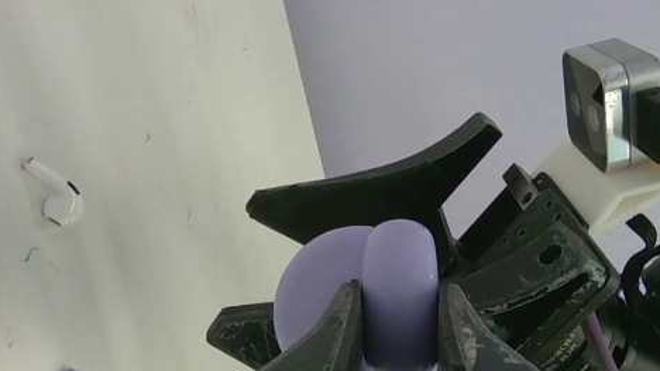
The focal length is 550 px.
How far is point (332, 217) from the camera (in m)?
0.263
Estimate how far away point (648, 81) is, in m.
0.192
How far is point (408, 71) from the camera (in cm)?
76.5
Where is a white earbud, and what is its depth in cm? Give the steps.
Position in the image: (65, 206)
Opposite edges: (44, 164), (71, 225)
Span in the image = √((71 - 44)² + (225 - 164)²) = 67 px
Real span ≈ 2.9 cm
Distance from the camera = focal length · real span / span in the image = 550 · 2.9 / 67 = 23.8 cm
